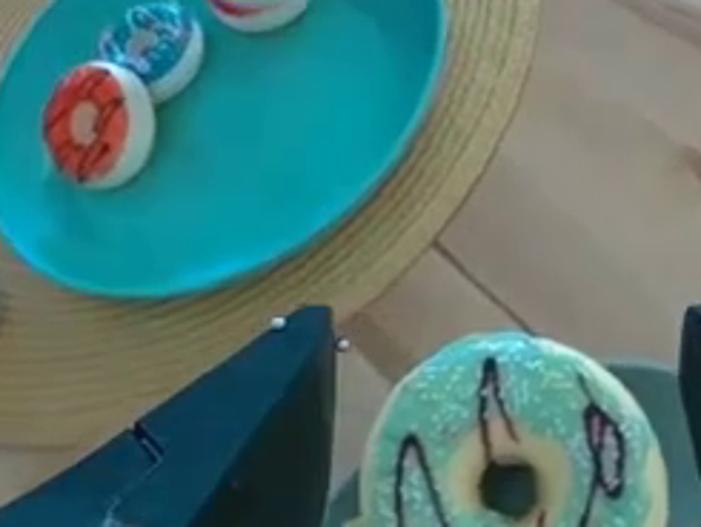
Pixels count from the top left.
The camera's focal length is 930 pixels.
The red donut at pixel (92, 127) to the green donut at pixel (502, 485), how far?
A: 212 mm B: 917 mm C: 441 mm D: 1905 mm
A
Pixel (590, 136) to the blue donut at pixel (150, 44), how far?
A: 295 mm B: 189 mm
B
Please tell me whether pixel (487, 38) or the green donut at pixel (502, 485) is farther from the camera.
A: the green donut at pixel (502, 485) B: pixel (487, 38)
B
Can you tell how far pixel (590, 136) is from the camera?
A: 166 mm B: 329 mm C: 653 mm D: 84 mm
B
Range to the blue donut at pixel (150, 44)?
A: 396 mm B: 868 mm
A
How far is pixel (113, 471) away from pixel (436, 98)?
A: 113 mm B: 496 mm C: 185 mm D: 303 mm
D
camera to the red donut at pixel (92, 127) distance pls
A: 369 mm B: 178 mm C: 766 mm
A
